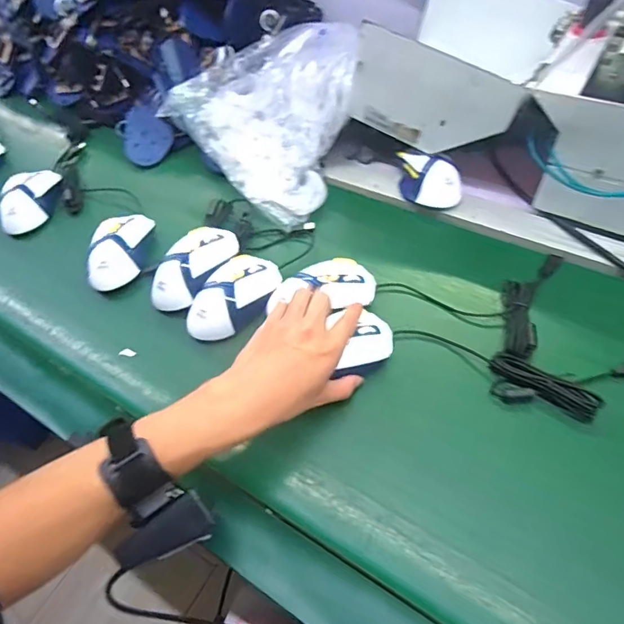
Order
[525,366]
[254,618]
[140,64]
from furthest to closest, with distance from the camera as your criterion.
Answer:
1. [140,64]
2. [254,618]
3. [525,366]

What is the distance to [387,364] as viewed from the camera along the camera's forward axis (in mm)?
452

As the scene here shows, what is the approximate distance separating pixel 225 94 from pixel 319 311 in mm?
439

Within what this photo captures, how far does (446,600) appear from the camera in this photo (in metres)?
0.339

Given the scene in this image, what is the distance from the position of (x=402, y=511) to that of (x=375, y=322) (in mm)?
182

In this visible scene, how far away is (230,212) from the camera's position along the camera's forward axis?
610mm

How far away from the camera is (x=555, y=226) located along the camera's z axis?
1.811ft

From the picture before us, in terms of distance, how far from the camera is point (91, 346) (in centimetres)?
51.6

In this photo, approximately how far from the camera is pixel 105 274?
1.789ft

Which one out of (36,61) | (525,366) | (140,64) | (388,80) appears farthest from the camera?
(36,61)

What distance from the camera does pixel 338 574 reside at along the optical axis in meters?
0.343

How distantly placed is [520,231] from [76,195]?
0.632 m

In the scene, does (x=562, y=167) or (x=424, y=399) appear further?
(x=562, y=167)

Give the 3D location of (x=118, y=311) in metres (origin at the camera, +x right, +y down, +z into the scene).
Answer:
(-0.237, 0.000, 0.542)

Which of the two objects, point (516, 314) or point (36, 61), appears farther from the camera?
point (36, 61)

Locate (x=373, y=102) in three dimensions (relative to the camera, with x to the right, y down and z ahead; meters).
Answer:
(0.082, -0.277, 0.587)

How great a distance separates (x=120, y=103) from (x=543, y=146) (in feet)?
2.326

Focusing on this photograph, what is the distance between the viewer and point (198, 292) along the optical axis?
1.651 ft

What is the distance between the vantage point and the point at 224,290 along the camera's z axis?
48.8 centimetres

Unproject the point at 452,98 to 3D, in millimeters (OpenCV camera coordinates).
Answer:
(169, -256, 532)

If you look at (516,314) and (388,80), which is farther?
(388,80)

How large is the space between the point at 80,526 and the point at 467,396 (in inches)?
13.55

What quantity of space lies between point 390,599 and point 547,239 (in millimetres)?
435
